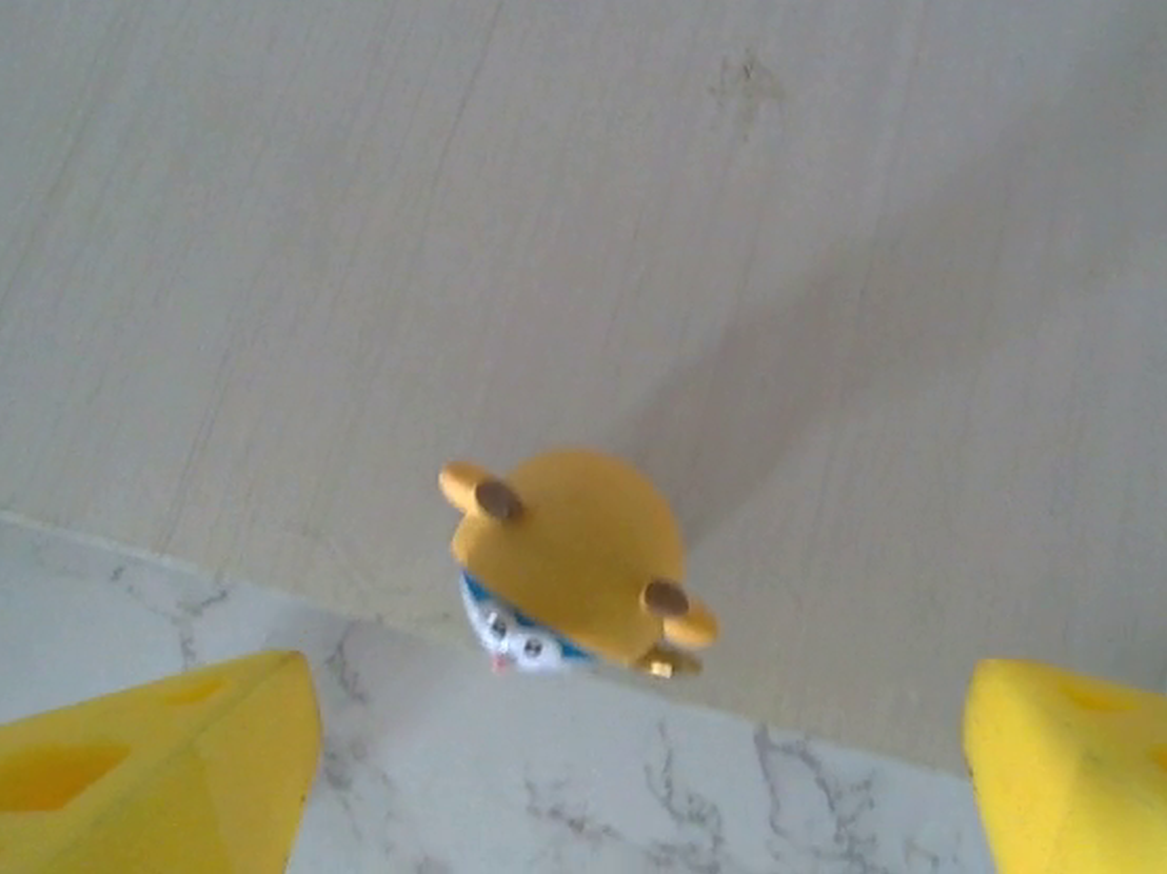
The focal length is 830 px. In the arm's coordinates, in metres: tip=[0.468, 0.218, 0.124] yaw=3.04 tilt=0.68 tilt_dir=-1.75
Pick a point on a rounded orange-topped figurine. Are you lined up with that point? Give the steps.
Rounded orange-topped figurine: pixel (567, 542)
Going straight down, the gripper lands at: (636, 688)
Offset right in the picture ≈ -0.009 m
Offset up in the picture ≈ 0.017 m
Picture right, in the arm's axes = (cos(yaw), sin(yaw)) = (cos(3.04), sin(3.04)) = (-0.995, 0.101)
Picture up, in the arm's axes = (-sin(yaw), cos(yaw)) = (-0.101, -0.995)
Move = offset right * picture right + offset up * picture up = -0.009 * (-0.995, 0.101) + 0.017 * (-0.101, -0.995) = (0.007, -0.018) m
Goal = tip + move = (0.468, 0.218) + (0.007, -0.018) = (0.475, 0.200) m
Length of the move = sqrt(0.007^2 + (-0.018)^2) = 0.019 m
Lined up (within 0.02 m)? 0.019 < 0.02, so yes
